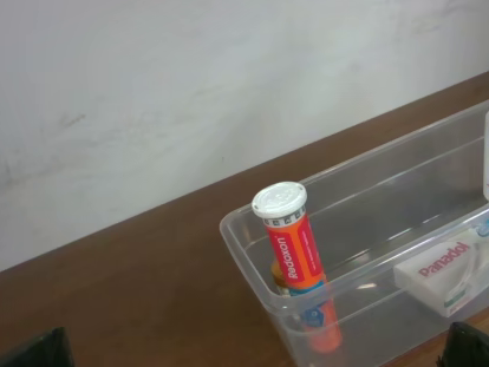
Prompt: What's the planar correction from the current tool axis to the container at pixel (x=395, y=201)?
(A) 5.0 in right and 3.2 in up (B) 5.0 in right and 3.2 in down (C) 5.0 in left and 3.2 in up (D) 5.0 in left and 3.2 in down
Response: B

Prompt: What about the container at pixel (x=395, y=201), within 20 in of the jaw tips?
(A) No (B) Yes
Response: B

